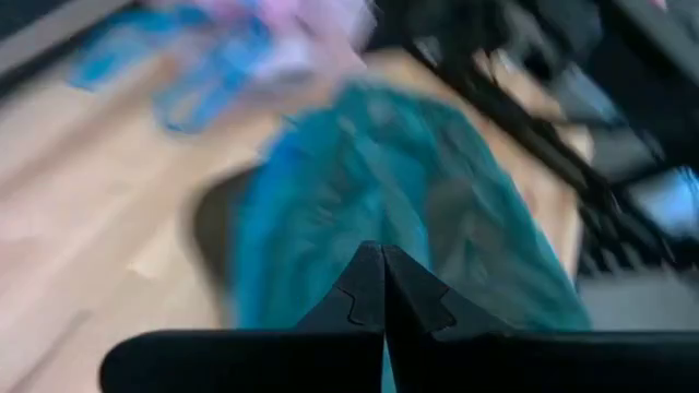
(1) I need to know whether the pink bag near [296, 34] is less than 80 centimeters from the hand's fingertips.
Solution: Yes.
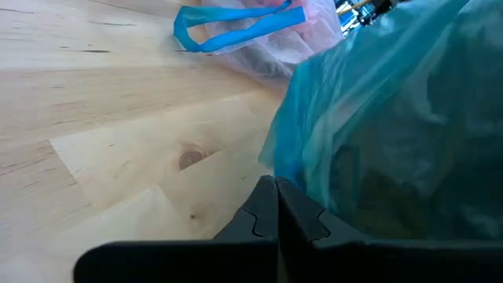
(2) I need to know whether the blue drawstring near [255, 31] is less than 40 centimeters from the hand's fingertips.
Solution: Yes.
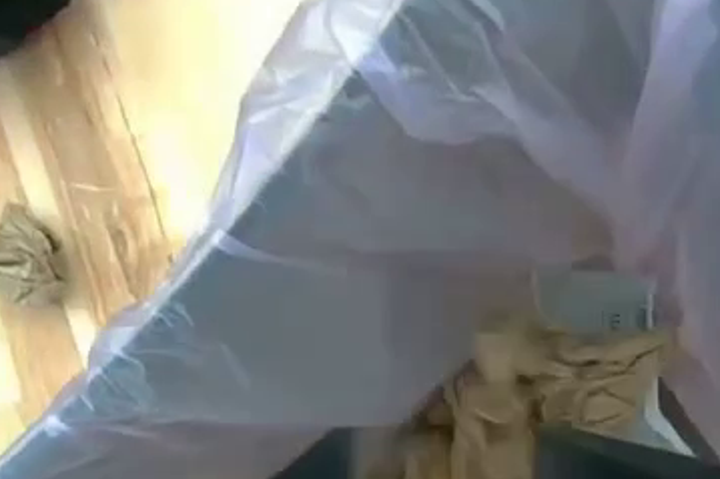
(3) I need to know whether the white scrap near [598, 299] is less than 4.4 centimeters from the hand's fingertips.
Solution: No.
